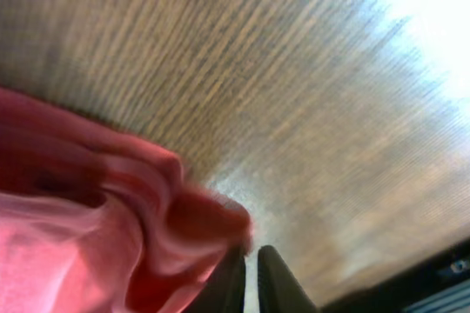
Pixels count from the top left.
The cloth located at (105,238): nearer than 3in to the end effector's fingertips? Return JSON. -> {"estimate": true}
